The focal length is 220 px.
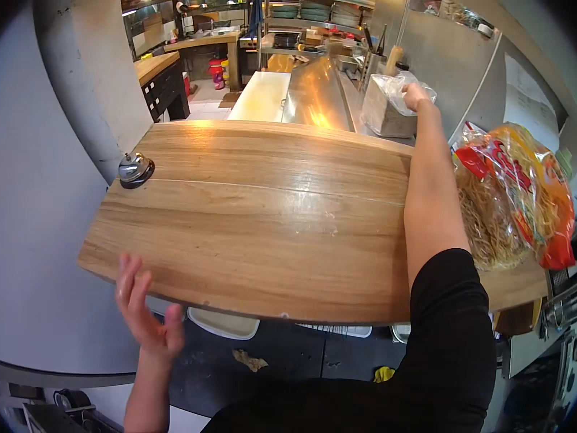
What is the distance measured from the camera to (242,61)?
8.363 feet

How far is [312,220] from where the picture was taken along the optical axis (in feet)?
1.093

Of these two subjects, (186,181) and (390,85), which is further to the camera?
(390,85)

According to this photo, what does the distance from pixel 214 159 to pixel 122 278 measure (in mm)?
278

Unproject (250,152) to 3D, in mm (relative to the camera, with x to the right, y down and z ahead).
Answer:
(-71, -122, 406)

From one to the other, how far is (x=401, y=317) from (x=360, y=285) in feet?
0.260

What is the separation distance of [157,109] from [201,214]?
2.240 meters

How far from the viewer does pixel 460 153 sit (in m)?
0.221

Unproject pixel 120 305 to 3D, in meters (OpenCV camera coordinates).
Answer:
(-0.178, 0.092, 0.170)

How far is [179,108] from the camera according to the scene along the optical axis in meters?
2.337

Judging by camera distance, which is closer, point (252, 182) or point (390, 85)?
point (252, 182)

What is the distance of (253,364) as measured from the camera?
1.885 feet

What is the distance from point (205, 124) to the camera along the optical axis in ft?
1.484

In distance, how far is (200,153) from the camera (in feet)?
1.322

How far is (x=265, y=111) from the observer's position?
1163mm

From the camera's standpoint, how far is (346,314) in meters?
0.259

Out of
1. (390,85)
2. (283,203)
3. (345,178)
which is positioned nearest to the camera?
(283,203)

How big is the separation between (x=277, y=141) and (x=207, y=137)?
0.489 ft

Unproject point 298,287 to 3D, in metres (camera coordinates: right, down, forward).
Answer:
(0.014, 0.092, 0.276)

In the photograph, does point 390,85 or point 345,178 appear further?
point 390,85

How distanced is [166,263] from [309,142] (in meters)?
0.348

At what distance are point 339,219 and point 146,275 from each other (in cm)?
27.4

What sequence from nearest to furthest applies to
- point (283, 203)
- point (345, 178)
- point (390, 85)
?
point (283, 203) < point (345, 178) < point (390, 85)
